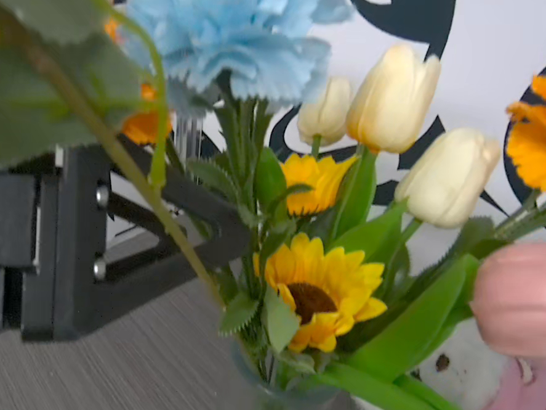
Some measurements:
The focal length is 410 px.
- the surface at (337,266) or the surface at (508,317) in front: The surface at (508,317).
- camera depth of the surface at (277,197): 22 cm.
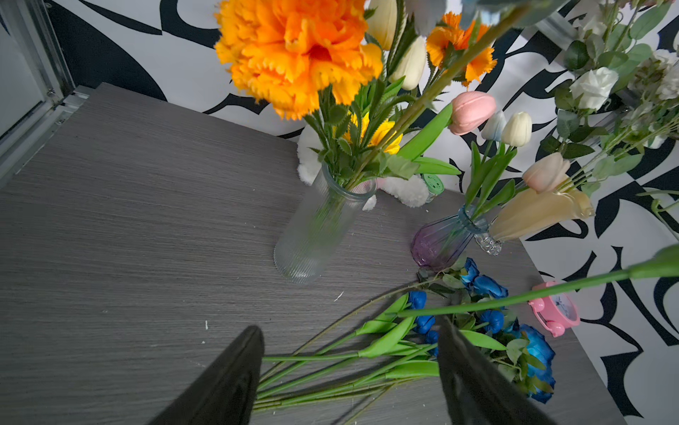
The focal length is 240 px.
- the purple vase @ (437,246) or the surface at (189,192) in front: The surface at (189,192).
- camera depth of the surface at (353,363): 34 cm.
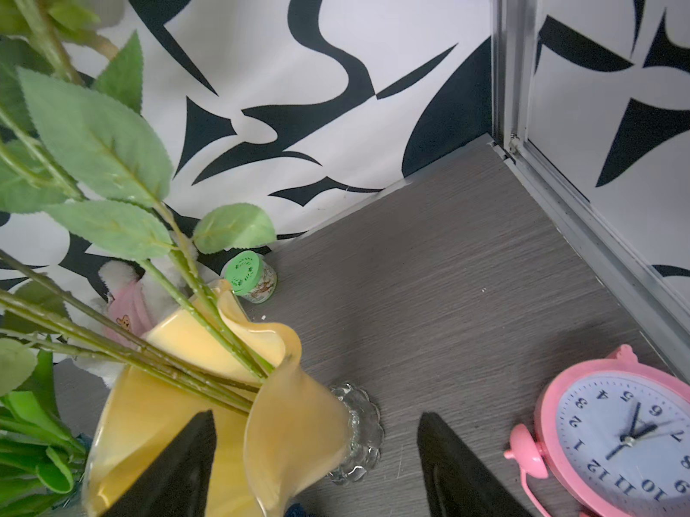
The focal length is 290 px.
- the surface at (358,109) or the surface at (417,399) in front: The surface at (417,399).
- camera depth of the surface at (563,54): 32 cm.
